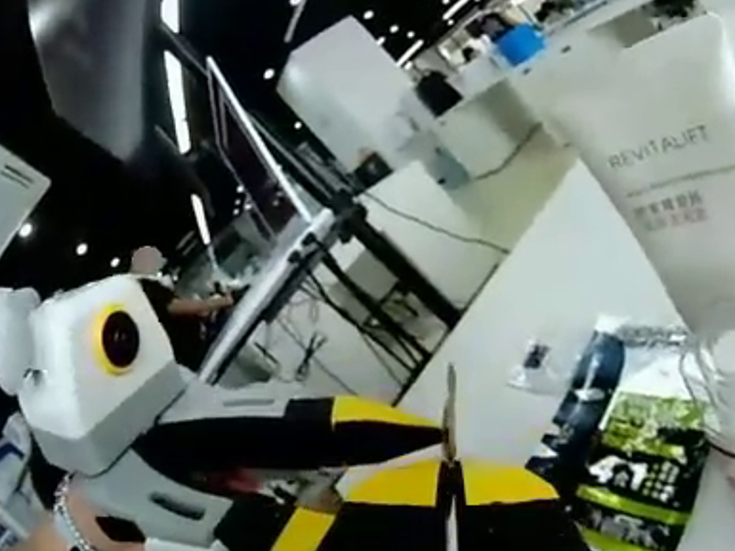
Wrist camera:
- Find the real distance, not the image one, between the spot at column 189, row 105 and the spot at column 165, row 519. Report lengths in meters. Leave out the unit.
= 3.72
- Find the real distance, not the image one, between the spot at column 407, row 418 and the spot at column 346, row 63. Report lengths in meters. Leave out the unit.
= 4.38
- Find the real distance, not the image one, between the spot at column 315, row 100 and the spot at column 453, row 21. Report lengths in meters. Leave out the unit.
= 2.05
- What's the z-distance of the spot at column 346, row 63 from the camera (meters)? Leave out the unit.
= 3.88
- Give the depth of the spot at column 453, row 21 relative to the camera. Report lengths in meters. Leave out the unit.
= 4.29
- Tell me the distance from the camera to the spot at column 407, row 418. Report lengths in meters. Leave out the unit.
= 0.16
- Between the spot at column 315, row 100 and the spot at column 165, row 519, which is at greater depth?
= spot at column 315, row 100
- What distance separates the spot at column 189, row 105 from the camera (meters)? Leave out the unit.
= 3.11
